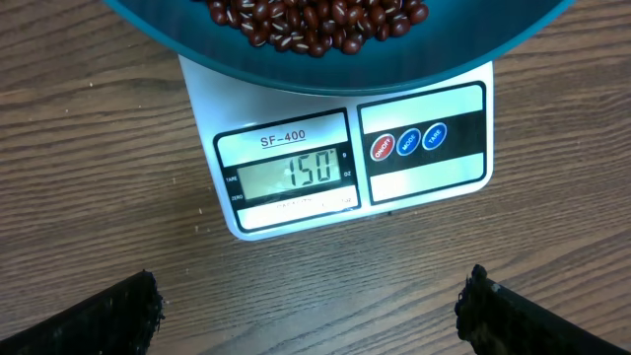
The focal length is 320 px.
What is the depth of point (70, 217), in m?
0.18
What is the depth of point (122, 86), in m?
0.17
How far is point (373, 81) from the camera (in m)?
0.09
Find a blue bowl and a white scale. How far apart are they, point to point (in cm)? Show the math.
Blue bowl: pixel (471, 30), depth: about 10.4 cm
White scale: pixel (322, 161), depth: about 17.1 cm
Gap in the image plane: about 6.2 cm
Depth gap = 17.1 - 10.4 = 6.7 cm
Straight-line distance = sqrt(gap in the image plane^2 + depth gap^2) = sqrt(6.2^2 + 6.7^2) = 9.1 cm
